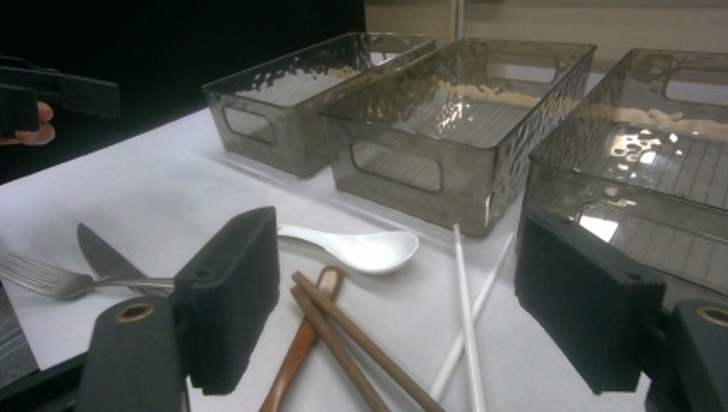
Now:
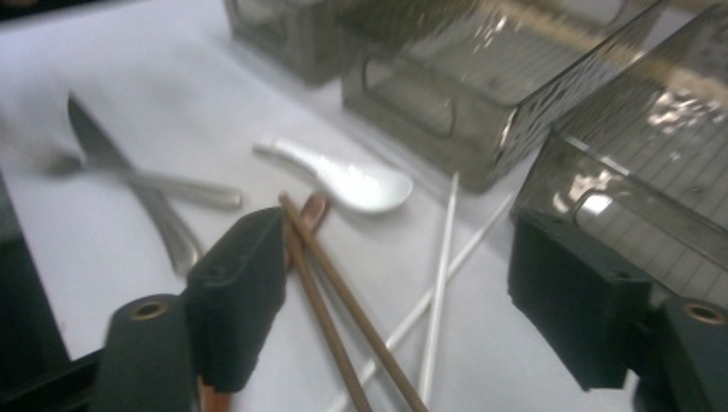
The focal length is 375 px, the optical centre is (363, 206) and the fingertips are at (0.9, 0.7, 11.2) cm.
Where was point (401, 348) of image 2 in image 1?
[446, 398]
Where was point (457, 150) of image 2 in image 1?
[451, 202]
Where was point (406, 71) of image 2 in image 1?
[389, 145]
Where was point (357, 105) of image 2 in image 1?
[350, 185]
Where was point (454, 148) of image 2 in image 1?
[448, 202]
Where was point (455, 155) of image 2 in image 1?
[451, 208]
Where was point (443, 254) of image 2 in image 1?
[464, 299]
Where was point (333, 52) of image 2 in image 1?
[320, 145]
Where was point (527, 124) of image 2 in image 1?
[508, 167]
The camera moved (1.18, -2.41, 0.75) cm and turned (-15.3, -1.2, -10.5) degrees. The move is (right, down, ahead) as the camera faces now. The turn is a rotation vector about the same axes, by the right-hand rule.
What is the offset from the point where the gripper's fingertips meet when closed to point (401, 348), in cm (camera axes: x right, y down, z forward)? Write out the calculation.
Same point in image 1: (446, 398)
Lens distortion: small
Without the rotation = (446, 398) rotated by (15.3, 1.2, 10.5) degrees = (421, 296)
Shift in y = 296 - 348 = -52 px
Pixels from centre = 296 - 206 = 90 px
Depth = (focal length · move down - pixels from centre · move ahead) / shift = (375 · (-2.41) - 90 · 0.75) / (-52) = (-903.75 - 67.5) / (-52) = -971.25 / (-52) = 18.7 cm
Right of the camera = (x - centre x) · depth / focal length = (401 - 363) · 18.7 / 375 = 1.9 cm
Down from the camera = (y - centre y) · depth / focal length = (348 - 206) · 18.7 / 375 = 7.1 cm
Offset = (right, down, depth) - fingertips = (1.9, 7.1, 18.7) - (0.9, 0.7, 11.2) = (1.0, 6.4, 7.5) cm
Between the fingers? no
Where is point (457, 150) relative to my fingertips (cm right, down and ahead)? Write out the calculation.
Same point in image 1: (451, 202)
Lens distortion: small
Without the rotation = (451, 202) rotated by (15.3, 1.2, 10.5) degrees = (471, 117)
Shift in y = 117 - 150 = -33 px
Pixels from centre = 117 - 206 = -89 px
Depth = (focal length · move down - pixels from centre · move ahead) / shift = (375 · (-2.41) - (-89) · 0.75) / (-33) = (-903.75 - (-66.75)) / (-33) = -837 / (-33) = 25.4 cm
Right of the camera = (x - centre x) · depth / focal length = (457 - 363) · 25.4 / 375 = 6.4 cm
Down from the camera = (y - centre y) · depth / focal length = (150 - 206) · 25.4 / 375 = -3.8 cm
Offset = (right, down, depth) - fingertips = (6.4, -3.8, 25.4) - (0.9, 0.7, 11.2) = (5.5, -4.5, 14.2) cm
Between the fingers? no
